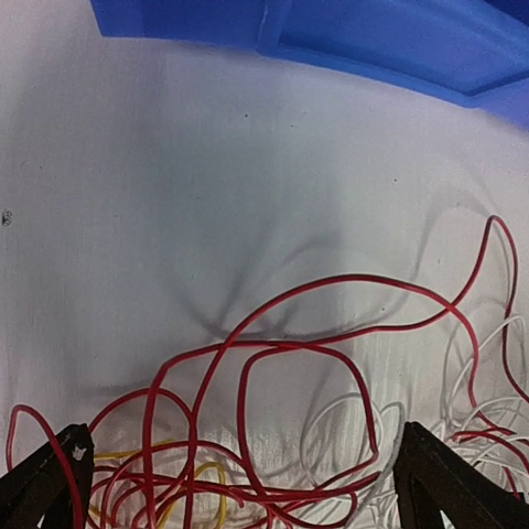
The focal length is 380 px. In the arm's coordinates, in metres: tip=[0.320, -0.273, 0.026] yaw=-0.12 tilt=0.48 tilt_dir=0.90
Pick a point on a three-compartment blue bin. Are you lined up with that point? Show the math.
Three-compartment blue bin: pixel (525, 61)
Spot straight below the gripper: (225, 418)
Error right in the picture ≈ 0.066 m
Error up in the picture ≈ 0.105 m
Picture right, in the arm's axes = (cos(yaw), sin(yaw)) = (cos(-0.12), sin(-0.12)) = (0.993, -0.120)
Picture up, in the arm's axes = (-sin(yaw), cos(yaw)) = (0.120, 0.993)
Move = error right · picture right + error up · picture up = 0.066 · (0.993, -0.120) + 0.105 · (0.120, 0.993) = (0.078, 0.096) m
New position = tip + move = (0.320, -0.273) + (0.078, 0.096) = (0.398, -0.177) m
Length of the move = √(0.078² + 0.096²) = 0.124 m
Lined up (within 0.02 m)? 0.124 ≥ 0.02, so no
